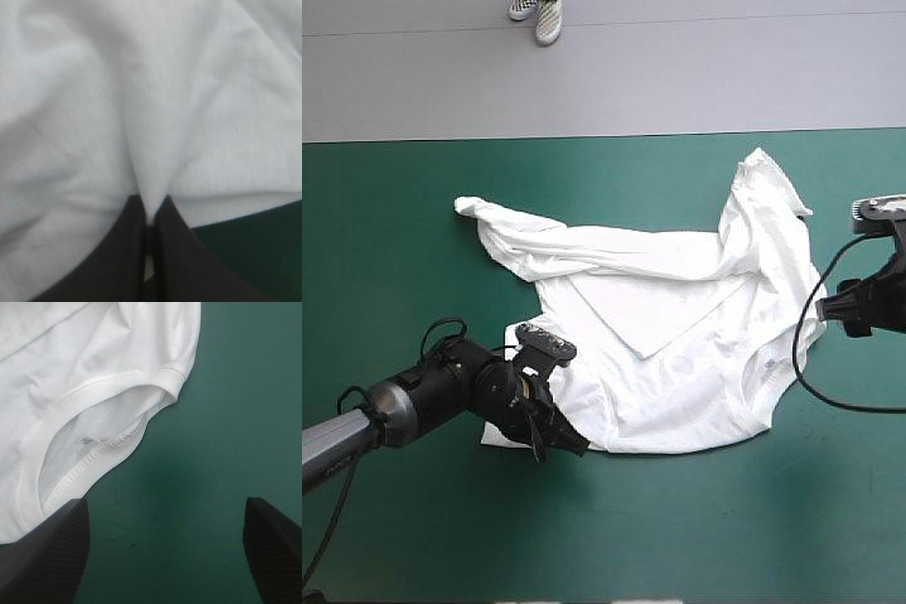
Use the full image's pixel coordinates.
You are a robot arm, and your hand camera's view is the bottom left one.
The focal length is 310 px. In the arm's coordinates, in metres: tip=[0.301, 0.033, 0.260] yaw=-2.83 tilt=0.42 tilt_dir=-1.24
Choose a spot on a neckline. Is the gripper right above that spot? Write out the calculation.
Neckline: pixel (96, 437)
Going straight down, the gripper lands at: (163, 481)
Gap right in the image ≈ -0.066 m
Gap up in the image ≈ 0.042 m
Image right, in the arm's axes = (cos(yaw), sin(yaw)) = (cos(-2.83), sin(-2.83)) = (-0.952, -0.307)
Image up, in the arm's axes = (-sin(yaw), cos(yaw)) = (0.307, -0.952)
Move = gap right · image right + gap up · image up = -0.066 · (-0.952, -0.307) + 0.042 · (0.307, -0.952) = (0.076, -0.020) m
New position = tip + move = (0.301, 0.033) + (0.076, -0.020) = (0.377, 0.013) m
Distance to move = √(0.076² + (-0.020)²) = 0.079 m
Lined up (within 0.02 m)? 0.079 ≥ 0.02, so no
